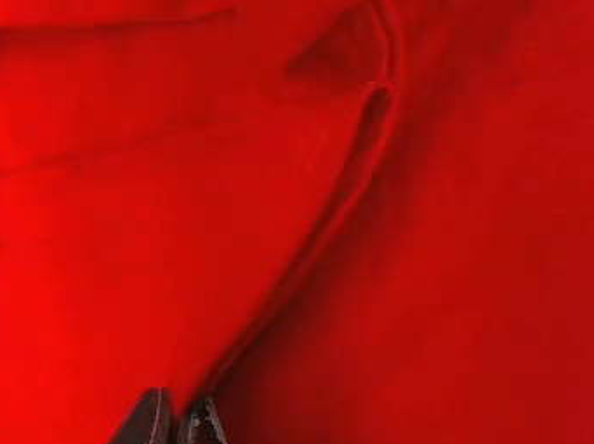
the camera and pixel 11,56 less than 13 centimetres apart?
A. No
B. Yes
A

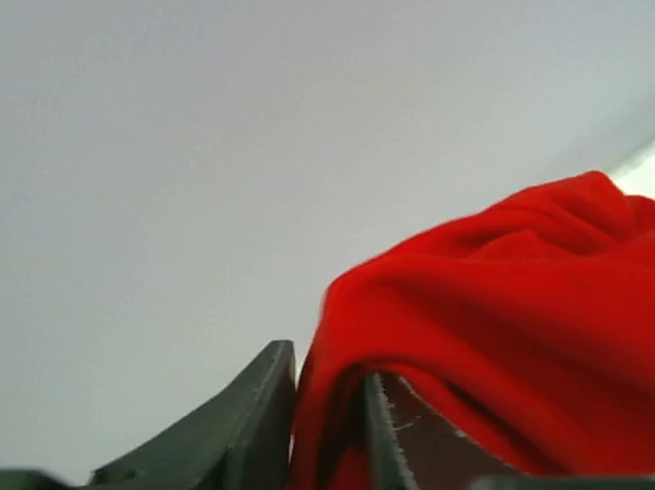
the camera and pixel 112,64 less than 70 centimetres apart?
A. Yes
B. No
A

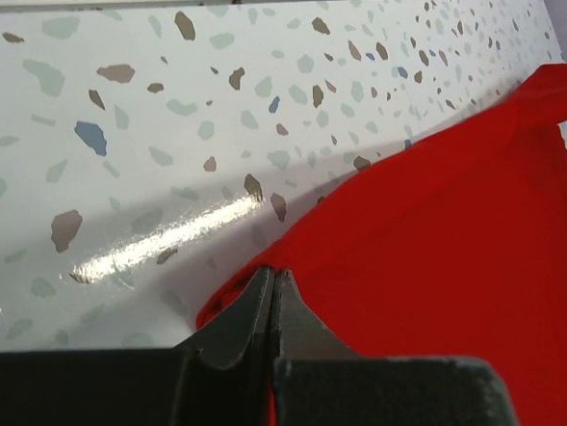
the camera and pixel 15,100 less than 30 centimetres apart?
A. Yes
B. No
A

